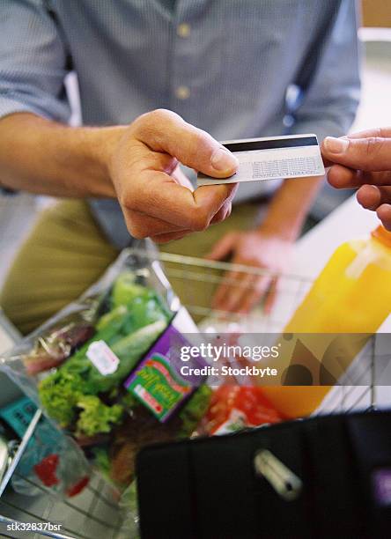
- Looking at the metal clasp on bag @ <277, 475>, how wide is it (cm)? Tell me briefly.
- Side to side, the width of the metal clasp on bag @ <277, 475> is about 1.4cm.
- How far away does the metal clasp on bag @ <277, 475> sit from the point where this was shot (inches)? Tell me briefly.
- The distance between the lens and the metal clasp on bag @ <277, 475> is 16.3in.
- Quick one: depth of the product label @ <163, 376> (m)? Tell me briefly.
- The range from the camera to the product label @ <163, 376> is 0.516m.
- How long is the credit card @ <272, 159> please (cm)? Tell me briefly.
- The estimated length of the credit card @ <272, 159> is 8.3cm.
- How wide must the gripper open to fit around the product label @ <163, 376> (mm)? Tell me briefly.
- The product label @ <163, 376> is roughly 67mm across.
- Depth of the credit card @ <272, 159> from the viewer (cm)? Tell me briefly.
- From the lens, the credit card @ <272, 159> is about 46.0cm away.
